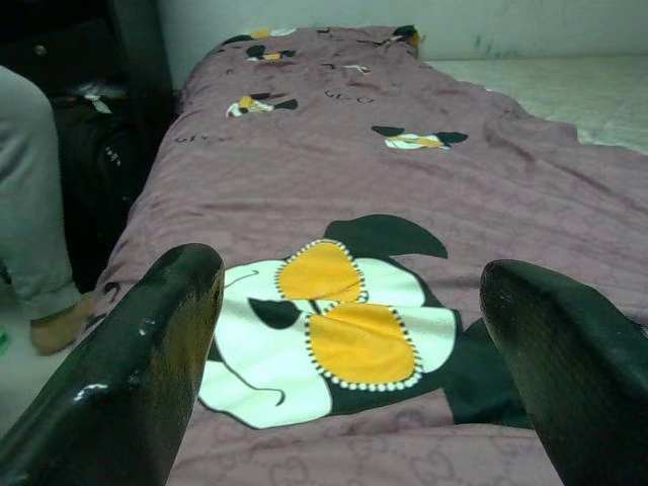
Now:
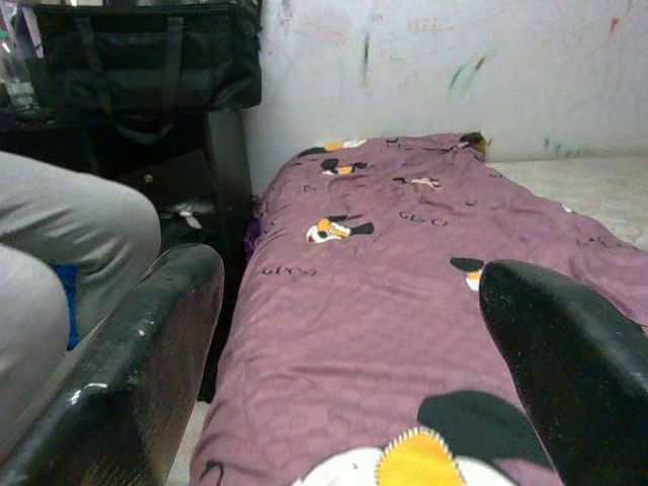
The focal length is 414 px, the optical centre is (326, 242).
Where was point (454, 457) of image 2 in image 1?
[354, 258]
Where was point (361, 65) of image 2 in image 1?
out of view
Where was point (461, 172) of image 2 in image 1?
[392, 64]
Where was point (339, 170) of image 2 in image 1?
[266, 57]
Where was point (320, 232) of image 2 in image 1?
[241, 108]
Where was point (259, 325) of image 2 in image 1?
[168, 179]
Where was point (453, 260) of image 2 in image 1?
[374, 127]
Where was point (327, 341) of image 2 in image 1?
[238, 187]
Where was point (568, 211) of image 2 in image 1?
[489, 91]
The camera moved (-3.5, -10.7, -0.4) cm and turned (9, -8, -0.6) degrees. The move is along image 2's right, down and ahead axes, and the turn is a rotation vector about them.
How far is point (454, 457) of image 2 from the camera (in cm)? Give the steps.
In image 1: (354, 258)
Lens distortion: small
Without the rotation = (354, 258) rotated by (-9, 8, 0.6) degrees = (414, 326)
Disparity in y = 326 − 457 = -131 px
Pixels from centre = 326 − 242 = 84 px
Depth = (focal length × move down − pixels from centre × move ahead) ÷ disparity = (414 × (-10.7) − 84 × (-0.4)) ÷ (-131) = (-4429.8 − (-33.6)) ÷ (-131) = -4396.2 ÷ (-131) = 33.6 cm
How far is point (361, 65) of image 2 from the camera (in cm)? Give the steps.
In image 1: out of view, so can't triangulate
Estimated depth ≈ 125.9 cm
